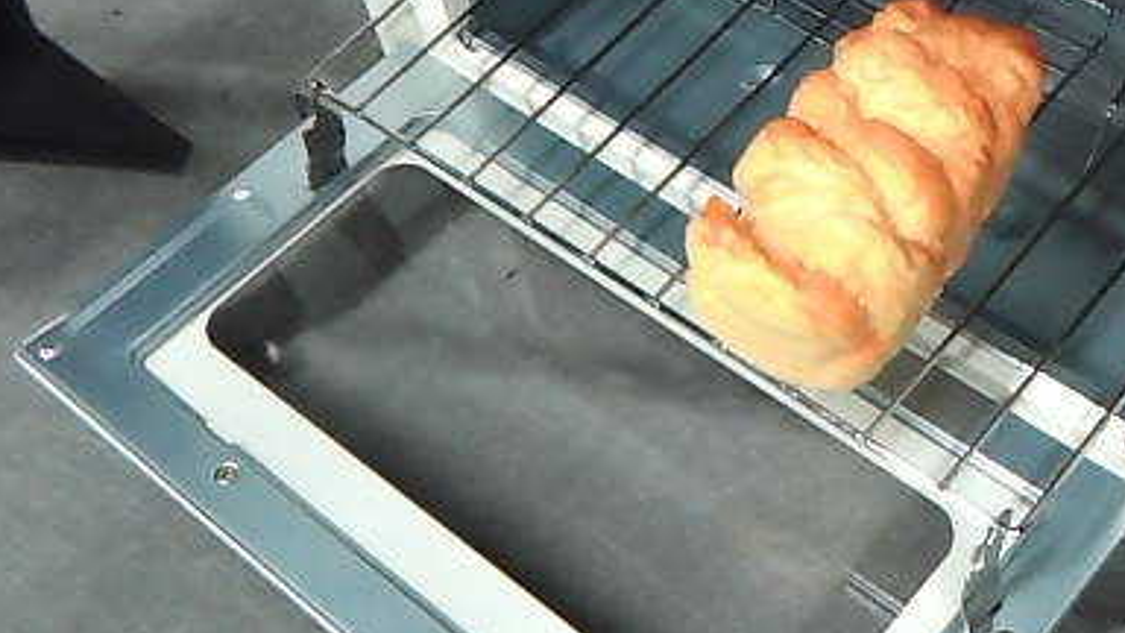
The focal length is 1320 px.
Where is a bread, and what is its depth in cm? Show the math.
Location: (871, 186)
Endpoints: (743, 353), (991, 22)
Apparent size = sqrt((991 - 743)^2 + (353 - 22)^2) = 414 px
Real size: about 10.0 cm
Distance = focal length * real size / apparent size = 1320 * 10.0 / 414 = 31.9 cm
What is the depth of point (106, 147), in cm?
45.0
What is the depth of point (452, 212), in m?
0.470
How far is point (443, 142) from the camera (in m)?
0.474
